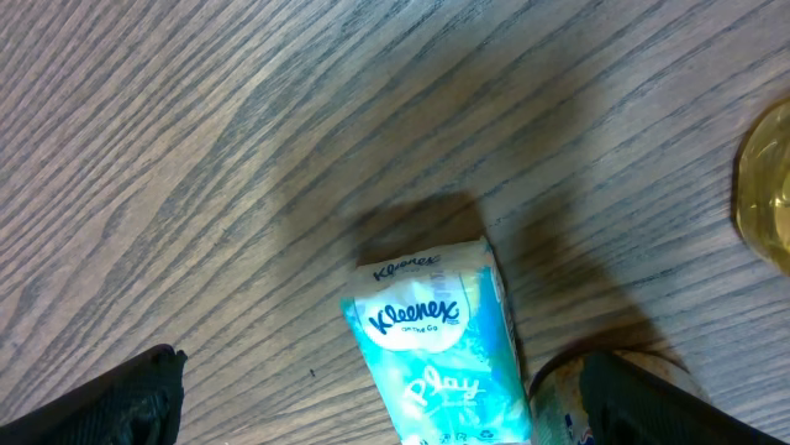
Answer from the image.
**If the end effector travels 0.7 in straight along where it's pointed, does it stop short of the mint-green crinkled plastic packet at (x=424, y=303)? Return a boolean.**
True

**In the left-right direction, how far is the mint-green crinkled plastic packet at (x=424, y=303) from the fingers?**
0.010 m to the right.

